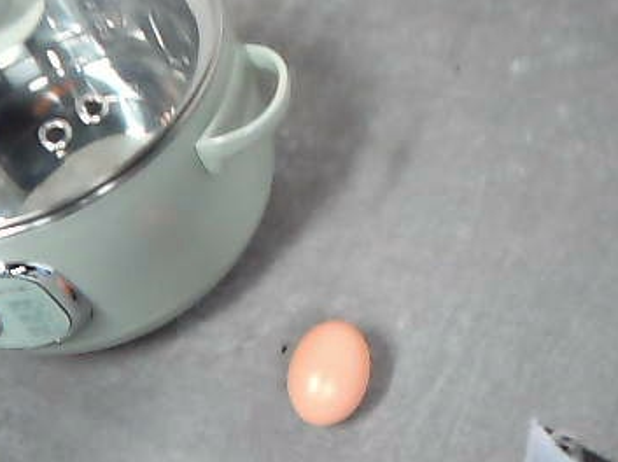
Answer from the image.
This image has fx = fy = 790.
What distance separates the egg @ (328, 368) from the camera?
404 millimetres
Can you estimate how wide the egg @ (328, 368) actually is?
43 millimetres
